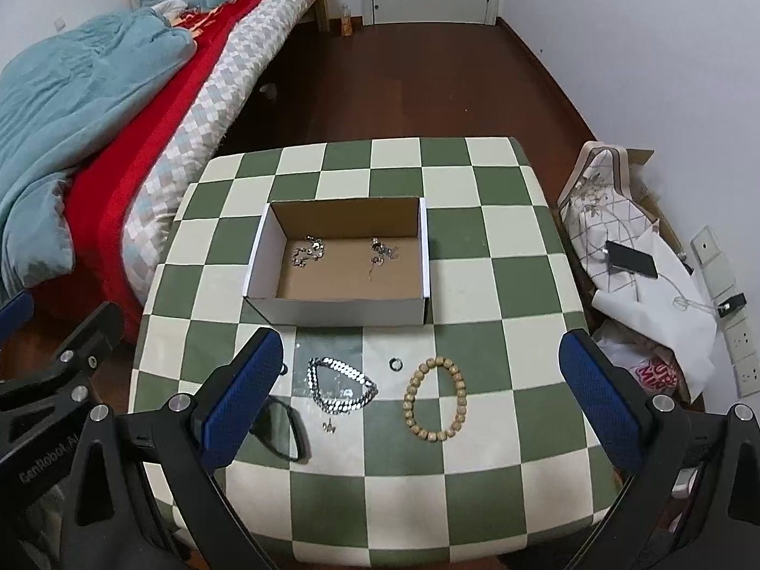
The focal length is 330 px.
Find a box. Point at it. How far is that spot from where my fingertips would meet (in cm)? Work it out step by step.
Where the fingertips would meet: at (423, 327), depth ~ 12.9 cm
Box: at (339, 289), depth ~ 36.5 cm
Ahead = object depth - fingertip depth = 36.5 - 12.9 = 23.6 cm
Right of the fingertips ~ -9.1 cm
Down from the fingertips ~ 2.3 cm
Total distance = sqrt(ahead**2 + right**2 + down**2) = sqrt(23.6**2 + (-9.1)**2 + 2.3**2) = 25.4 cm
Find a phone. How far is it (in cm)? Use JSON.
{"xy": [622, 257], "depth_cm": 66.4}
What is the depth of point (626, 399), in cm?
6.6
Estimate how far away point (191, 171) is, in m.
0.514
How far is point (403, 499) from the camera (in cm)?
23.8
